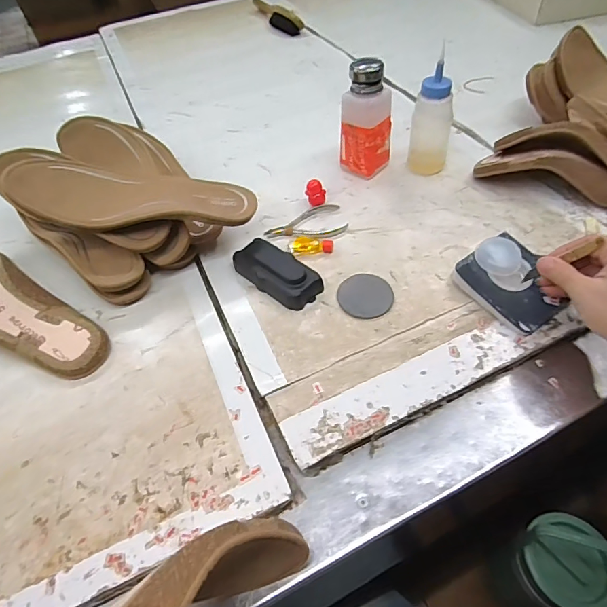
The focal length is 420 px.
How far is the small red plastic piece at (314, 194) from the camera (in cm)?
53.9
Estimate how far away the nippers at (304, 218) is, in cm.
52.4
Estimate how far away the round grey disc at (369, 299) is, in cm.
44.1
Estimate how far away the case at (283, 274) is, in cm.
46.3
